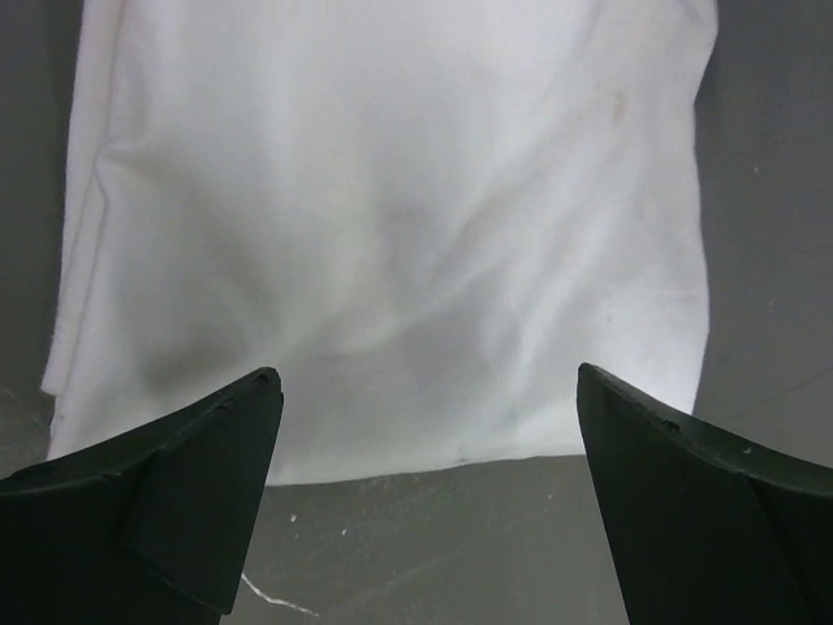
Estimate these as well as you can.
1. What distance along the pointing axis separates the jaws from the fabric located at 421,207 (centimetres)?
5.0 cm.
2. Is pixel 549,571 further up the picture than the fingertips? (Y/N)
N.
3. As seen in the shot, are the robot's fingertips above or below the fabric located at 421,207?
Below.
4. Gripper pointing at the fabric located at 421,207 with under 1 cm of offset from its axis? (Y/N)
N.
